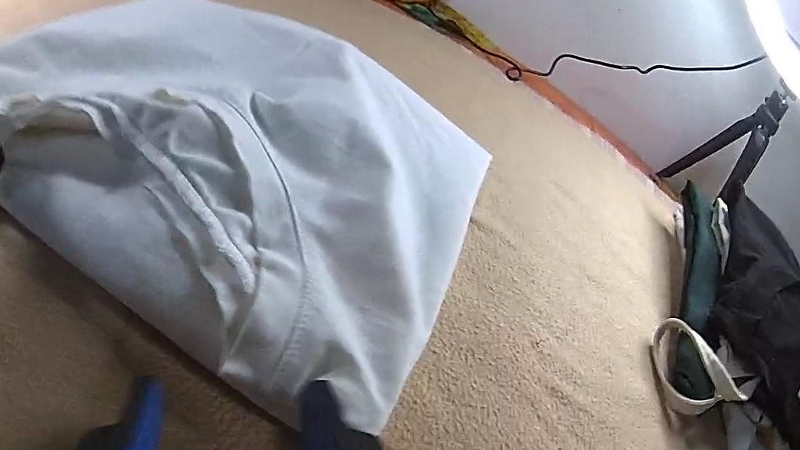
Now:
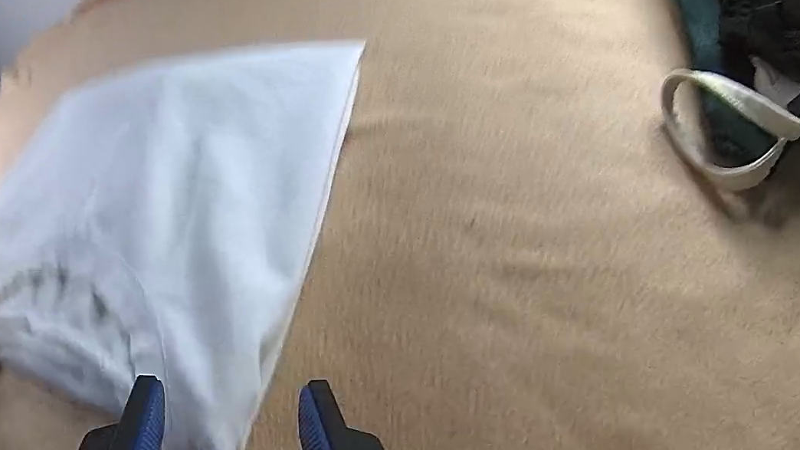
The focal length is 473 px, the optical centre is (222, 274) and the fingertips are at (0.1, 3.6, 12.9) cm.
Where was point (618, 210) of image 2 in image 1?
[617, 385]
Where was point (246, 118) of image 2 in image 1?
[402, 137]
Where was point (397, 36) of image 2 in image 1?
[501, 164]
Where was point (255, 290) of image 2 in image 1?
[414, 289]
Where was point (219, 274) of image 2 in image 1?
[383, 248]
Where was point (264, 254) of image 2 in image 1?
[416, 266]
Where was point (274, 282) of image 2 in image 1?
[423, 296]
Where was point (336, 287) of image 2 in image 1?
[442, 337]
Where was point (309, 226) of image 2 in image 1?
[448, 270]
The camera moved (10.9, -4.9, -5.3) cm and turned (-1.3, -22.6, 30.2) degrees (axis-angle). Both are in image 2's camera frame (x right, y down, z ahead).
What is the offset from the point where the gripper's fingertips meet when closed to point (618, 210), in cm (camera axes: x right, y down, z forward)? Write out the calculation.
In image 1: (617, 385)
Lens distortion: too large to triangulate
Depth ≈ 14.1 cm
Right of the camera ≈ 16.2 cm
Down from the camera ≈ -2.6 cm
Offset = (right, down, depth) − fingertips = (16.2, -2.6, 14.1) − (0.1, 3.6, 12.9) = (16.1, -6.2, 1.2) cm
Is that point where the fingertips would close? no
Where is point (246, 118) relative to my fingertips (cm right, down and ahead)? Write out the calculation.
In image 1: (402, 137)
Lens distortion: noticeable, but triangulation still works here
With the camera's turn undone = (402, 137) rotated by (1.3, 22.6, -30.2) degrees = (526, -53)
Parallax in x = 526 − 246 = 280 px
Pixels from centre = 526 − 222 = 304 px
Depth = (focal length × move right − pixels from centre × move ahead) / parallax = (473 × 10.9 − 304 × (-5.3)) / 280 = (5155.7 − (-1611.2)) / 280 = 6766.9 / 280 = 24.2 cm
Right of the camera ≈ 1.3 cm
Down from the camera ≈ -8.3 cm
Offset = (right, down, depth) − fingertips = (1.3, -8.3, 24.2) − (0.1, 3.6, 12.9) = (1.2, -11.9, 11.3) cm
Is that point where the fingertips would close? no
